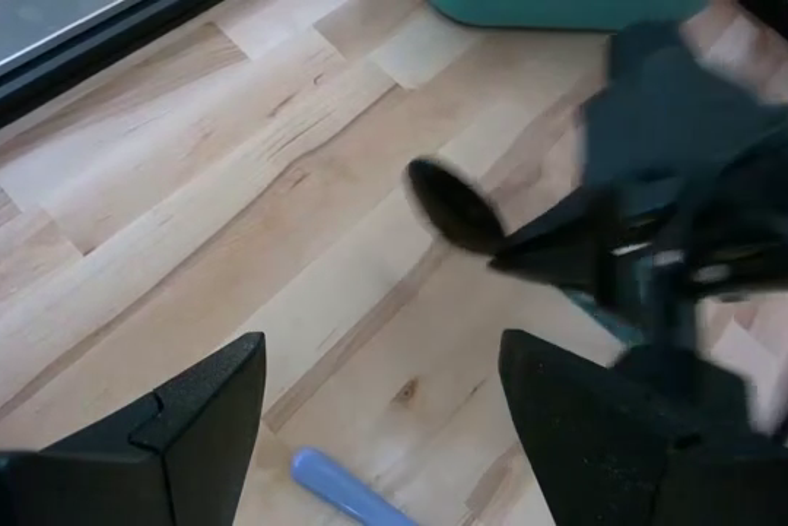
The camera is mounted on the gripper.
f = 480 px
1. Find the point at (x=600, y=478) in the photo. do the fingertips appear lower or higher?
Higher.
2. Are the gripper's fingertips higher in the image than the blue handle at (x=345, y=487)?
Yes.
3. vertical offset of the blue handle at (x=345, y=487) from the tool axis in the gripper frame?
Down by 5.2 in.
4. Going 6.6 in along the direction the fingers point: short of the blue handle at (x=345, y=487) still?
No.
